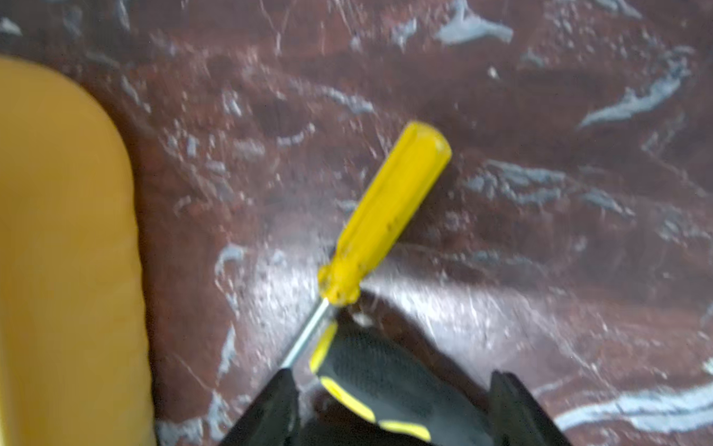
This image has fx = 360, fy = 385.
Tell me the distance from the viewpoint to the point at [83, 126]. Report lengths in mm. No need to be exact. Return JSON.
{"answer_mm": 127}
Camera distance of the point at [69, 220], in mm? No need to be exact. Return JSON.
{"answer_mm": 119}
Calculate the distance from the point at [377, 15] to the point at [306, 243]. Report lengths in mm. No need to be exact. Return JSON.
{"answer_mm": 85}
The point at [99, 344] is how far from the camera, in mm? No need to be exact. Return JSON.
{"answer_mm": 136}
